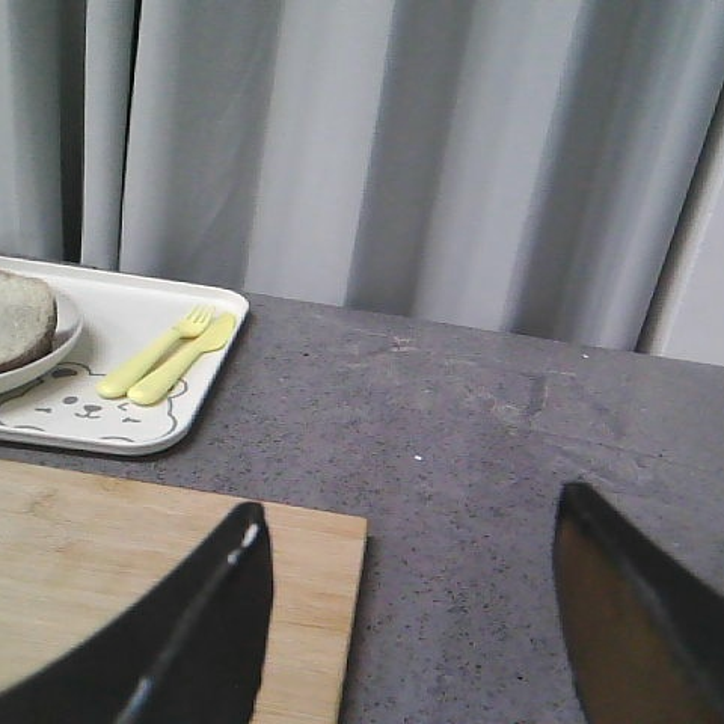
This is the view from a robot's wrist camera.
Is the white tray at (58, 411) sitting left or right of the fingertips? Left.
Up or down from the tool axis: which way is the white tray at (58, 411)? Down.
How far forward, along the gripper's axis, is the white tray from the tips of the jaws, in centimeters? About 34.7 centimetres.
